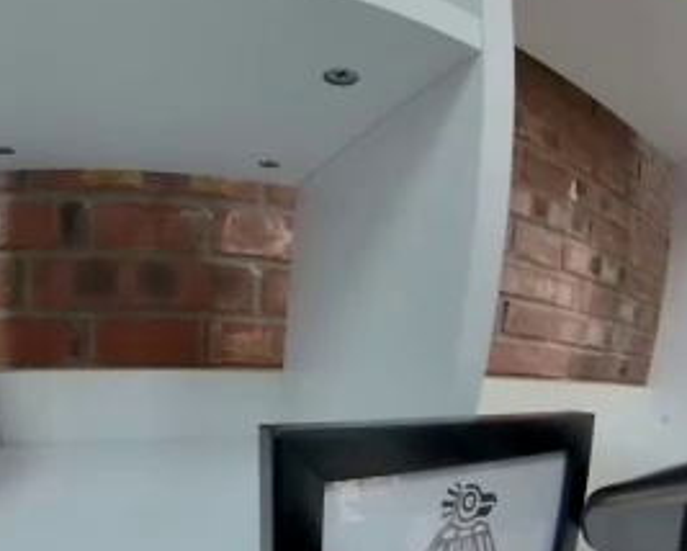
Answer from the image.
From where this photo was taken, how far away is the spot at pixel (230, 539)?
17.2 cm
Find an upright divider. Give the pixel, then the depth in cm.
(490, 142), 14.1 cm
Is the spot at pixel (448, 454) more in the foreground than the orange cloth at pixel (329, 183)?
not visible
